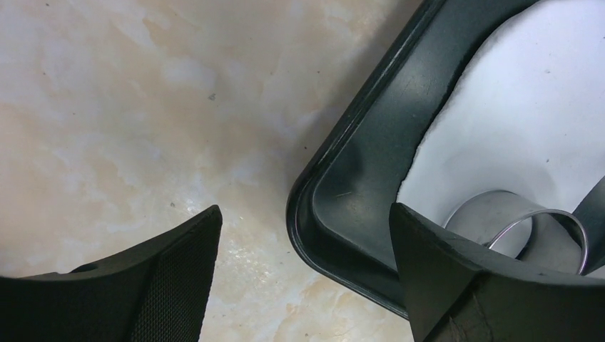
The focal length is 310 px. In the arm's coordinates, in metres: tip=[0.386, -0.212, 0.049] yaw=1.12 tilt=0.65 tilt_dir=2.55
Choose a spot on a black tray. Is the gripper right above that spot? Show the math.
Black tray: pixel (343, 194)
Spot straight below the gripper: (304, 199)
Offset right in the picture ≈ 0.025 m
Offset up in the picture ≈ -0.003 m
Picture right, in the arm's axes = (cos(yaw), sin(yaw)) = (cos(1.12), sin(1.12)) = (0.436, 0.900)
Picture up, in the arm's axes = (-sin(yaw), cos(yaw)) = (-0.900, 0.436)
Move = offset right × picture right + offset up × picture up = 0.025 × (0.436, 0.900) + (-0.003) × (-0.900, 0.436) = (0.014, 0.021) m
New position = tip + move = (0.386, -0.212) + (0.014, 0.021) = (0.400, -0.191) m
Length of the move = √(0.014² + 0.021²) = 0.025 m
Lined up (within 0.02 m)? 0.025 ≥ 0.02, so no
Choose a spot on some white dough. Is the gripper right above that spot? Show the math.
White dough: pixel (513, 140)
Spot straight below the gripper: (304, 199)
Offset right in the picture ≈ 0.126 m
Offset up in the picture ≈ 0.029 m
Picture right, in the arm's axes = (cos(yaw), sin(yaw)) = (cos(1.12), sin(1.12)) = (0.436, 0.900)
Picture up, in the arm's axes = (-sin(yaw), cos(yaw)) = (-0.900, 0.436)
Move = offset right × picture right + offset up × picture up = 0.126 × (0.436, 0.900) + 0.029 × (-0.900, 0.436) = (0.029, 0.126) m
New position = tip + move = (0.386, -0.212) + (0.029, 0.126) = (0.415, -0.086) m
Length of the move = √(0.029² + 0.126²) = 0.129 m
Lined up (within 0.02 m)? 0.129 ≥ 0.02, so no
